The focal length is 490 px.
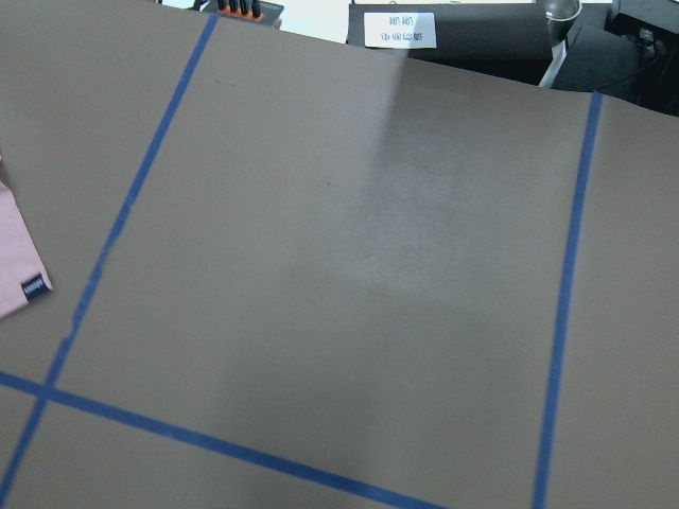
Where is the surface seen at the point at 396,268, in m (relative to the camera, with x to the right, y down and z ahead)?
(0.049, 0.014, 0.434)

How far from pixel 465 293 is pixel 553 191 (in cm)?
13.1

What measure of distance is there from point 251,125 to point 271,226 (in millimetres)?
109

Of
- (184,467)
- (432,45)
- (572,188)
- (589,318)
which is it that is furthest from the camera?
(432,45)

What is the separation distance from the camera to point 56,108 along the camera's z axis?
49.2 centimetres

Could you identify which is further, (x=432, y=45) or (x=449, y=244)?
(x=432, y=45)

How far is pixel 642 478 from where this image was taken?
37.8cm

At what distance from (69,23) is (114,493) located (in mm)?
472

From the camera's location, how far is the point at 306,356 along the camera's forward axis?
41.1cm

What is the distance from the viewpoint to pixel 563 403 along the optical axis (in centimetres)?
39.7

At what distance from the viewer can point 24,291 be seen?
1.418 ft

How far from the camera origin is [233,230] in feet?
1.468

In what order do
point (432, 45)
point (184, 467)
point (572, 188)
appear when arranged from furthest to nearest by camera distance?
point (432, 45) > point (572, 188) > point (184, 467)

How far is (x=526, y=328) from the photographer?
41.6 cm

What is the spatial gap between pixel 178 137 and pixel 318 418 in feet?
0.970

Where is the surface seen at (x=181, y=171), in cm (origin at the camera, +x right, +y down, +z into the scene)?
(-15.1, -7.8, 46.7)

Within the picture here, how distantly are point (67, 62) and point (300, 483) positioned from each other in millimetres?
473

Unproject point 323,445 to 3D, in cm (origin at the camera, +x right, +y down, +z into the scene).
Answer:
(-1.4, 15.3, 38.9)

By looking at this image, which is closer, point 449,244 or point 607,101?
point 449,244

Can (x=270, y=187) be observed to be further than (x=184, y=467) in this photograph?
Yes

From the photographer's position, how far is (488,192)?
45.6cm

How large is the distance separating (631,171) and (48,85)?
22.92 inches

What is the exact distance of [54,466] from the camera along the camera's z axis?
1.271 feet
